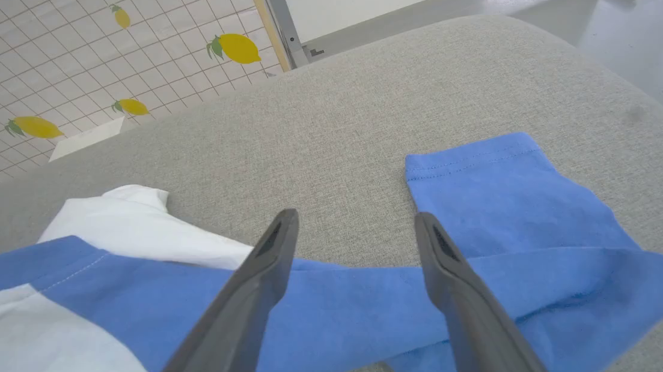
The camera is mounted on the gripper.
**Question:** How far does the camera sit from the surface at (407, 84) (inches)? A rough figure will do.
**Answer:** It's 11 in away.

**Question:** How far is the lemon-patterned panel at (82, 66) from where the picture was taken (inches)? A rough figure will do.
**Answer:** The lemon-patterned panel at (82, 66) sits about 29 in away.

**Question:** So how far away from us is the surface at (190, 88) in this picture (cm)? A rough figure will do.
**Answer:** 84 cm from the camera.

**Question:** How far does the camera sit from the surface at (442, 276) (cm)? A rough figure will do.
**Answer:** The surface at (442, 276) sits about 8 cm away.

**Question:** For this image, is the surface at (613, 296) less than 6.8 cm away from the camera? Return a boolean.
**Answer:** False

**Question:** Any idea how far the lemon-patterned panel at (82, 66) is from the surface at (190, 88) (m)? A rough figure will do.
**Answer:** The distance is about 0.24 m.

